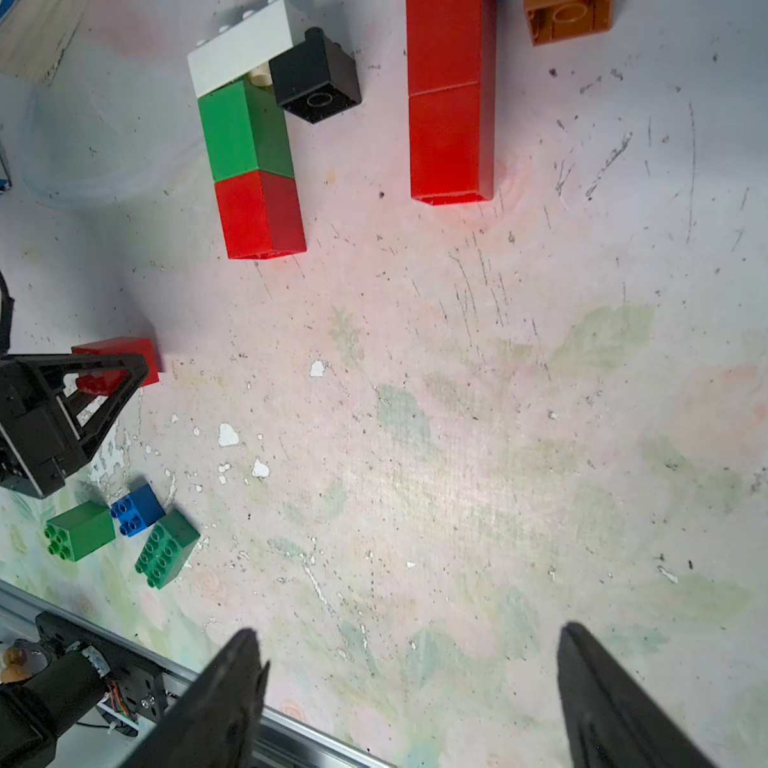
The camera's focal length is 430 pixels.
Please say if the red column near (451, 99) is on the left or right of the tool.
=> Looks like right.
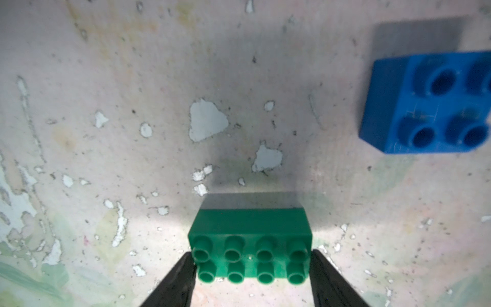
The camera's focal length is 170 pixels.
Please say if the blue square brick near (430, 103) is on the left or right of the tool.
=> Looks like right.
